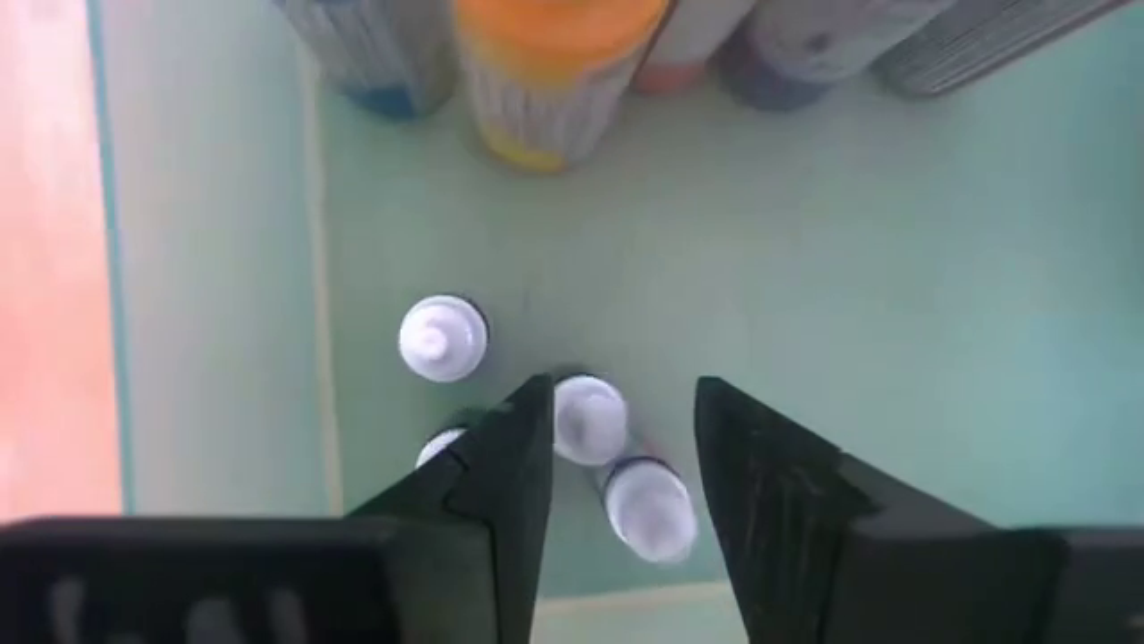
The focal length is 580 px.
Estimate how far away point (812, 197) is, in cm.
15.8
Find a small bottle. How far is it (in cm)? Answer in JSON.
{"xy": [442, 337], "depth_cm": 10.5}
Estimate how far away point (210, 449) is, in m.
0.145
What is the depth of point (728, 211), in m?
0.156
